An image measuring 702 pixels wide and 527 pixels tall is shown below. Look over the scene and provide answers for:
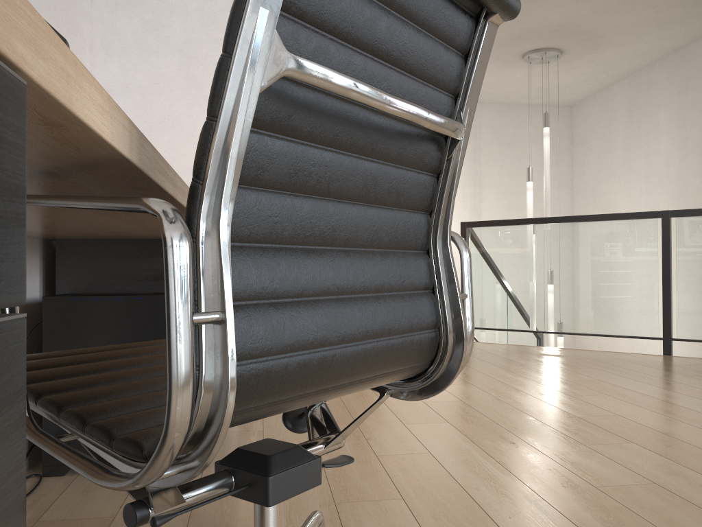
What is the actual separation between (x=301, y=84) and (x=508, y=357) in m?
3.75

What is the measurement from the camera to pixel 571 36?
550 centimetres

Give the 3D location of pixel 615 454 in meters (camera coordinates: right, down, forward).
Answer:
(0.85, 0.62, 1.96)

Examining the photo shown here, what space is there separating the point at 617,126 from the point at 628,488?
6.04 metres

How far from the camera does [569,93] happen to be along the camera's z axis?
287 inches

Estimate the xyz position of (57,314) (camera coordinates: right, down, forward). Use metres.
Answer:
(-0.86, 0.15, 1.78)

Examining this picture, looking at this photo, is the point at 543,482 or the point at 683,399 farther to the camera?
the point at 683,399

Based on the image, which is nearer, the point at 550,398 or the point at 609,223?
the point at 550,398

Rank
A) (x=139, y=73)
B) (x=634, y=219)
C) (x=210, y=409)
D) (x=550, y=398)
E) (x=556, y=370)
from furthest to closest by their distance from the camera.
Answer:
(x=634, y=219), (x=556, y=370), (x=550, y=398), (x=139, y=73), (x=210, y=409)

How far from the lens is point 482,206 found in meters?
7.66

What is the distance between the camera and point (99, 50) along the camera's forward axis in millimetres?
2623

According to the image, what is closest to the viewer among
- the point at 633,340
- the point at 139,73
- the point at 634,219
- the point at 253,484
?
the point at 253,484

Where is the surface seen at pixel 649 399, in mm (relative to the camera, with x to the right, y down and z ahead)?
(1366, 622, 2781)

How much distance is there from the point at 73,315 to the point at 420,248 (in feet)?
4.20

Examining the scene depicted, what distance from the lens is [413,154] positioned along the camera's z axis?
84cm

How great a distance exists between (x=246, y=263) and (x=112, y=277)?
61.5 inches

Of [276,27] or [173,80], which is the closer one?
[276,27]

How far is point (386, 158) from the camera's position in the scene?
0.80 m

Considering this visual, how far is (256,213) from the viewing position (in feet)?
2.07

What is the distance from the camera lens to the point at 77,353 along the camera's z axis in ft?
2.98

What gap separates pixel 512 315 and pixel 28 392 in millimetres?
4495

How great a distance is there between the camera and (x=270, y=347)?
632mm

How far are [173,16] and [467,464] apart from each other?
2197 mm
